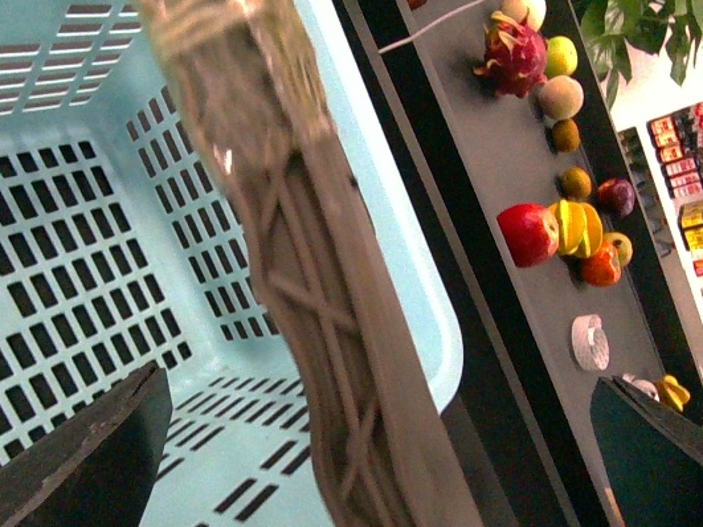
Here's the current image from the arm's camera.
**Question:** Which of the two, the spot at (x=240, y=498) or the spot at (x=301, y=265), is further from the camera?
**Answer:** the spot at (x=240, y=498)

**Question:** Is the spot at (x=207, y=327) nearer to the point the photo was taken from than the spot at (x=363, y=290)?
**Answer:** no

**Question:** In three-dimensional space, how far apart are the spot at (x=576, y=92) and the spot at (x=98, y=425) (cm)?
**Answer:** 115.2 cm

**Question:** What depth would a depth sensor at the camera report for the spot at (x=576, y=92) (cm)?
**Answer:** 106.1 cm

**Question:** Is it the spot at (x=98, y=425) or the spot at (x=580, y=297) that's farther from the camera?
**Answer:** the spot at (x=580, y=297)

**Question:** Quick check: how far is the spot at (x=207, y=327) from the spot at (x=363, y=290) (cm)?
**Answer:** 34.9 cm

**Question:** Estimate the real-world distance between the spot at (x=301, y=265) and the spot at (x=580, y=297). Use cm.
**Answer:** 107.8 cm

